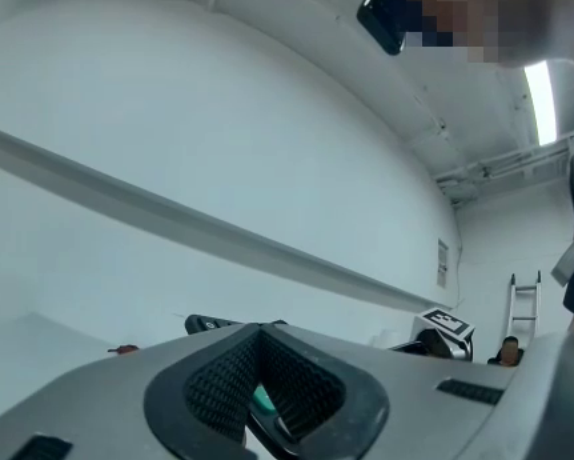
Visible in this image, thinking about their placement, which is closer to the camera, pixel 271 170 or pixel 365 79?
pixel 271 170

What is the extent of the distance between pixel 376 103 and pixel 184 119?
143.3cm

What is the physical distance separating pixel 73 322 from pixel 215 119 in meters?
1.09

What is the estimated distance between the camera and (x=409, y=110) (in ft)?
4.51

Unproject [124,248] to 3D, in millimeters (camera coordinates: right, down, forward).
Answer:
(-660, 80, 660)

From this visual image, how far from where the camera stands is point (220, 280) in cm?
86.4

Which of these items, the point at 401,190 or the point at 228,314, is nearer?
the point at 228,314

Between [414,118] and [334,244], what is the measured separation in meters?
1.31

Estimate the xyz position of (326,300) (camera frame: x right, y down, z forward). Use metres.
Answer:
(0.241, 0.413, 1.159)

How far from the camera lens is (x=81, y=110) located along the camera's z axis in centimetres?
48.3

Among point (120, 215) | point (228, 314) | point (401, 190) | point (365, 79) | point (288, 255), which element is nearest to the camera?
point (120, 215)

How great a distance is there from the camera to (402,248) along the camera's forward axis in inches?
57.35

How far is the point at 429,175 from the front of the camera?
1907 mm

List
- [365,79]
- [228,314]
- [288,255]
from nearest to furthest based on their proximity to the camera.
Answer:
1. [228,314]
2. [288,255]
3. [365,79]

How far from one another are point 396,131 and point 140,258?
2.06 m

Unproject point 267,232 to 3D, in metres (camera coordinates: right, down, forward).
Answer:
(-0.086, 0.012, 0.878)

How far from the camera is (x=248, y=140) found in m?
0.89

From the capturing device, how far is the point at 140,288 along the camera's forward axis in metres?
0.68

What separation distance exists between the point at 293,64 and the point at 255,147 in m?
0.80

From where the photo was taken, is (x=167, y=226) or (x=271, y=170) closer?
(x=167, y=226)

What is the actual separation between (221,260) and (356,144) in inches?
44.76

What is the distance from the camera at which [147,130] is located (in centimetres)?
64.0

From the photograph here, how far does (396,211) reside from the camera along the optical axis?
1.46m
